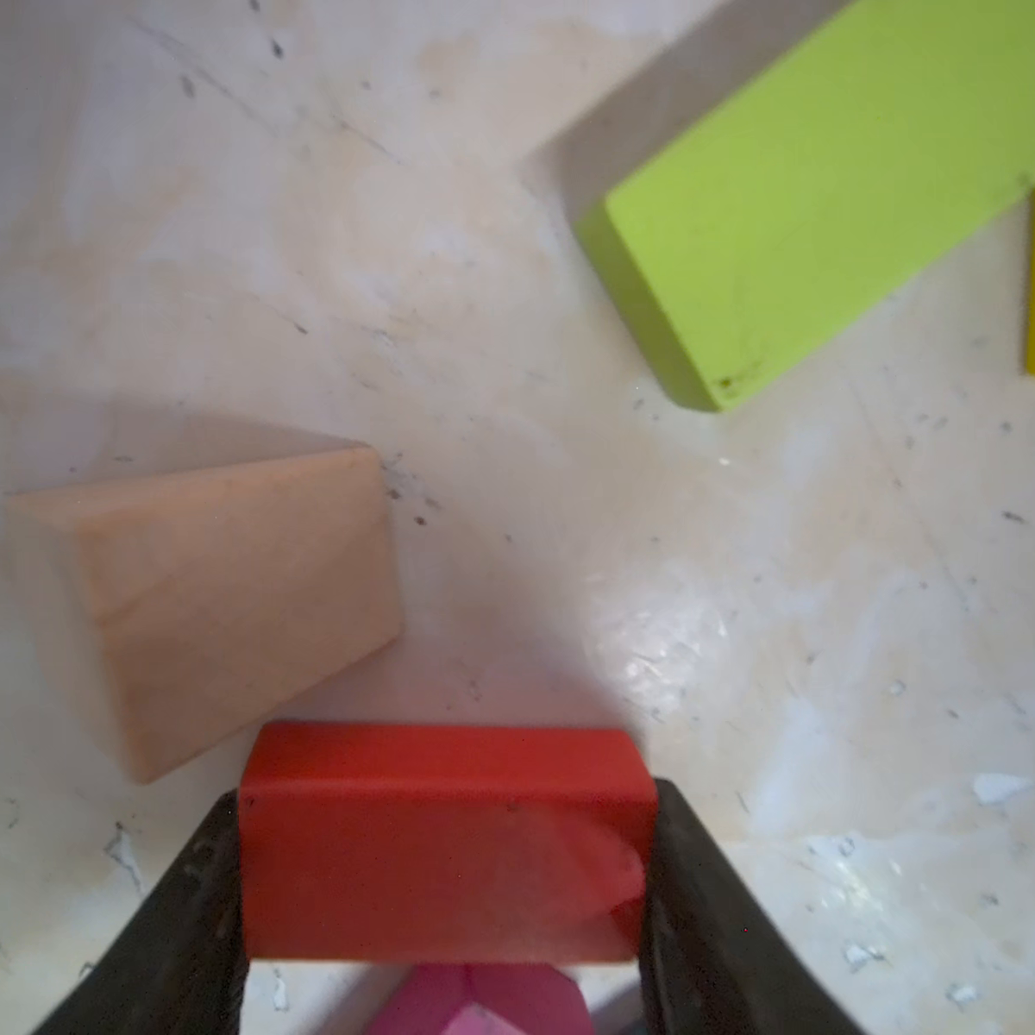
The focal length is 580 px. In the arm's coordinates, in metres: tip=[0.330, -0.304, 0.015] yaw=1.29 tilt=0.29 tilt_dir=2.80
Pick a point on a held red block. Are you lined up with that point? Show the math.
Held red block: at (440, 851)
Spot straight below the gripper: (432, 824)
Gap right in the image ≈ 0.002 m
Gap up in the image ≈ 0.005 m (as if seen from straight overhead; perspective puts the point's pixel below the landing spot)
Image right, in the arm's axes = (cos(yaw), sin(yaw)) = (cos(1.29), sin(1.29)) = (0.277, 0.961)
Image up, in the arm's axes = (-sin(yaw), cos(yaw)) = (-0.961, 0.277)
Move = gap right × image right + gap up × image up = 0.002 × (0.277, 0.961) + 0.005 × (-0.961, 0.277) = (-0.004, 0.003) m
Target = tip + move = (0.330, -0.304) + (-0.004, 0.003) = (0.326, -0.301) m
Length of the move = √((-0.004)² + 0.003²) = 0.005 m
Lined up (within 0.02 m)? 0.005 < 0.02, so yes
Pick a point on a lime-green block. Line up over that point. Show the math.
Lime-green block: at (871, 187)
Spot straight below the gripper: (432, 824)
Gap right in the image ≈ 0.053 m
Gap up in the image ≈ 0.087 m
Image right, in the arm's axes = (cos(yaw), sin(yaw)) = (cos(1.29), sin(1.29)) = (0.277, 0.961)
Image up, in the arm's axes = (-sin(yaw), cos(yaw)) = (-0.961, 0.277)
Move = gap right × image right + gap up × image up = 0.053 × (0.277, 0.961) + 0.087 × (-0.961, 0.277) = (-0.069, 0.075) m
Target = tip + move = (0.330, -0.304) + (-0.069, 0.075) = (0.261, -0.229) m
Length of the move = √((-0.069)² + 0.075²) = 0.102 m
Lined up before moving (within 0.02 m)? 0.102 ≥ 0.02, so no
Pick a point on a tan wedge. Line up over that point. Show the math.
Tan wedge: at (216, 601)
Spot straight below the gripper: (432, 824)
Gap right in the image ≈ -0.026 m
Gap up in the image ≈ 0.043 m
Image right, in the arm's axes = (cos(yaw), sin(yaw)) = (cos(1.29), sin(1.29)) = (0.277, 0.961)
Image up, in the arm's axes = (-sin(yaw), cos(yaw)) = (-0.961, 0.277)
Move = gap right × image right + gap up × image up = -0.026 × (0.277, 0.961) + 0.043 × (-0.961, 0.277) = (-0.049, -0.013) m
Target = tip + move = (0.330, -0.304) + (-0.049, -0.013) = (0.281, -0.317) m
Length of the move = √((-0.049)² + (-0.013)²) = 0.051 m
Lined up before moving (within 0.02 m)? 0.051 ≥ 0.02, so no
